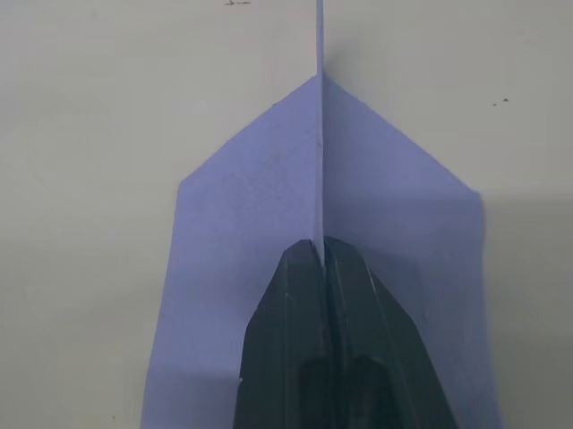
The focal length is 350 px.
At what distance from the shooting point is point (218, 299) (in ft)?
0.333

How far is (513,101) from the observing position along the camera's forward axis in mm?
109

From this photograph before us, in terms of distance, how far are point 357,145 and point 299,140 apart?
18 mm

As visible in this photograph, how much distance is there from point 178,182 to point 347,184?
60 mm

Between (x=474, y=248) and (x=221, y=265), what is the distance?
2.80 inches

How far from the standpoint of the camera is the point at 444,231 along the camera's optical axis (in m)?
0.097

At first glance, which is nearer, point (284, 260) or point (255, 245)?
point (284, 260)

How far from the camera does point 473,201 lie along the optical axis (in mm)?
98

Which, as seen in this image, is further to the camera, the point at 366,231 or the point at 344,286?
the point at 366,231

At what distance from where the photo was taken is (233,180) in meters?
0.112

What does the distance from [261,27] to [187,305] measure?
4.16 inches

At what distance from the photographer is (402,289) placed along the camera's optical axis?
0.308ft

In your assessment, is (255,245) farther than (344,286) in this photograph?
Yes

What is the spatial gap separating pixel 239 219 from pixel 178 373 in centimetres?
4.7

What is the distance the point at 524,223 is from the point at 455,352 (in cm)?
4.1

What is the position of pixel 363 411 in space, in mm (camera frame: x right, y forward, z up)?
(13, 60, -35)

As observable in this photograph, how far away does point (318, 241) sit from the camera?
91 mm

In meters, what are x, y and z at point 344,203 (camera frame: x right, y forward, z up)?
(0.017, 0.106, 0.003)

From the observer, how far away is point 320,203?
0.105 meters

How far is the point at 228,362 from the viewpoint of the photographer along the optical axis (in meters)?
0.095

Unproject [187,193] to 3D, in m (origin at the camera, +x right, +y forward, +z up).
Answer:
(-0.032, 0.115, 0.006)
